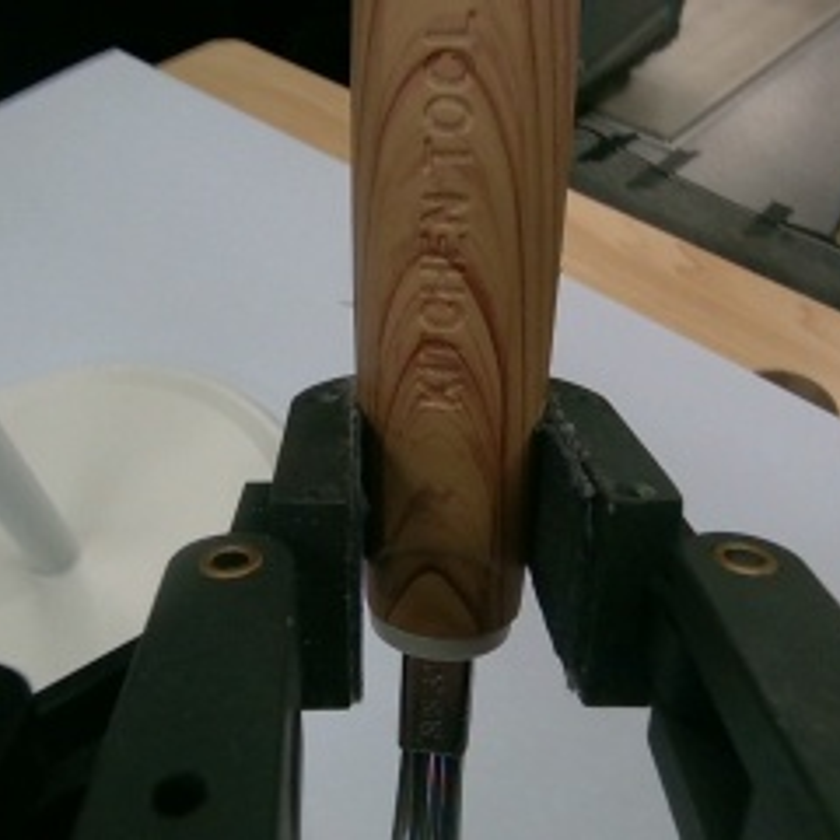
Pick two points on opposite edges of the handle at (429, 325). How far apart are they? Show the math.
Actual span ≈ 2.3 cm
Opposite edges: (354, 322), (549, 331)
Span in the image = √((549 - 354)² + (331 - 322)²) = 195 px
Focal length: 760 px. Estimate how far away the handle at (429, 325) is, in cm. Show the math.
Depth = focal length · actual span / span in the image = 760 · 2.3 / 195 = 9.0 cm
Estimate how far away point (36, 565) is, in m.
0.297
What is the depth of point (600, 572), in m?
0.076
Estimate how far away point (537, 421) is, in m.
0.091
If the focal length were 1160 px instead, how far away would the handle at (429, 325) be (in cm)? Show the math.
Depth = focal length · actual span / span in the image = 1160 · 2.3 / 195 = 13.7 cm
